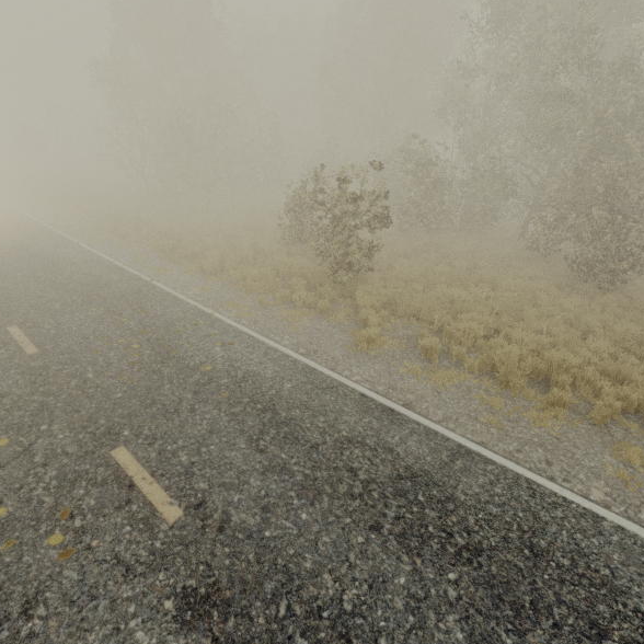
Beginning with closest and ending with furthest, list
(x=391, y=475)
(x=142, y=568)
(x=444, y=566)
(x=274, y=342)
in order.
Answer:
1. (x=142, y=568)
2. (x=444, y=566)
3. (x=391, y=475)
4. (x=274, y=342)

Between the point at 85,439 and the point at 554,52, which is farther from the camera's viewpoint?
the point at 554,52

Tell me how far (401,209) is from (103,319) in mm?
14430

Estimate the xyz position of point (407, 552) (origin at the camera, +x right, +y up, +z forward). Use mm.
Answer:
(927, -2497, 3843)

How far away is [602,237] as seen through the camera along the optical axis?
12410 mm

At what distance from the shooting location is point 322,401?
239 inches

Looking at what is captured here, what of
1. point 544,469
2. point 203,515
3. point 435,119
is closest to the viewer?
point 203,515

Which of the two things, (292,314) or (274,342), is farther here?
(292,314)

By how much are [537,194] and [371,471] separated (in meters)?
17.3

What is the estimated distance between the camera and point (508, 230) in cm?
2076

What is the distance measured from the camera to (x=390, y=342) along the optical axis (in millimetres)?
8453

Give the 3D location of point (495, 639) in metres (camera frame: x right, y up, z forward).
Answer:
(1.56, -2.86, 3.22)

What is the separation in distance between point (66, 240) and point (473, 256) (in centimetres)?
1699

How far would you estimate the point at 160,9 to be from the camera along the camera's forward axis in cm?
2537

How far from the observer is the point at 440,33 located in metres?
25.3

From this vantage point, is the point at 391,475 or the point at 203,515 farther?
the point at 391,475

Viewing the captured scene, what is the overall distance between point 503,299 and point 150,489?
10.2 m

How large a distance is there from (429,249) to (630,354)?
9257mm

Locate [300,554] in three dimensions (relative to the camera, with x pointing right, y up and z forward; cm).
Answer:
(-23, -246, 373)

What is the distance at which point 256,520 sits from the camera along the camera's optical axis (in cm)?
402

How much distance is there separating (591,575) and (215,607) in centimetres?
391

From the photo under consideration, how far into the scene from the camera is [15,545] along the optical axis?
11.8 ft

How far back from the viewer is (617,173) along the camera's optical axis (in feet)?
39.4
